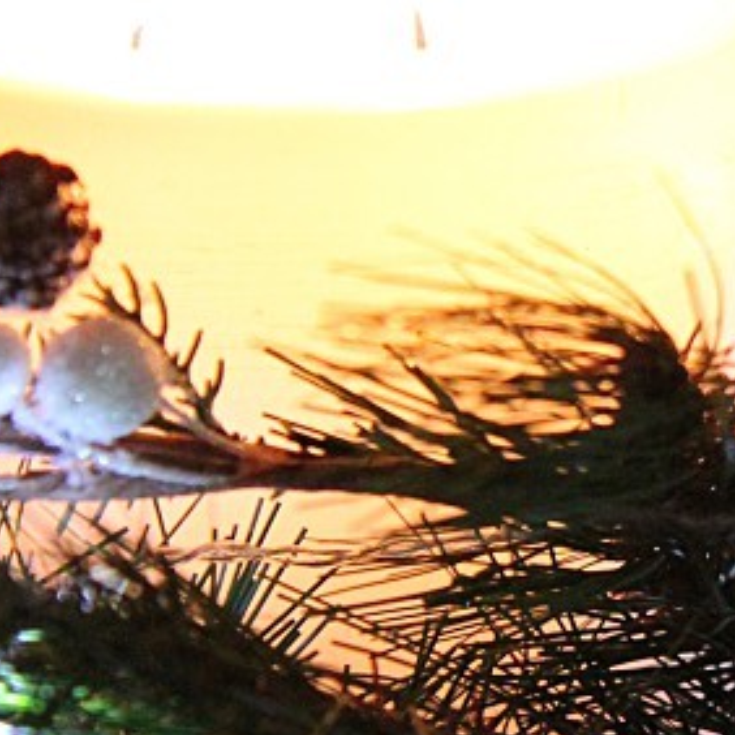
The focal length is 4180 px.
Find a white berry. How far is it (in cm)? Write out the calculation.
Location: (97, 381)
Edges: (32, 428), (157, 342)
Size in the image = √((157 − 32)² + (428 − 342)²) = 152 px
Actual size ≈ 1.8 cm
Depth = focal length × actual size ÷ size in the image = 4180 × 1.8 ÷ 152 = 49.5 cm
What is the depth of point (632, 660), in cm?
52.0
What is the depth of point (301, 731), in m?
0.49
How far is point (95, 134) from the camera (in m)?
0.52
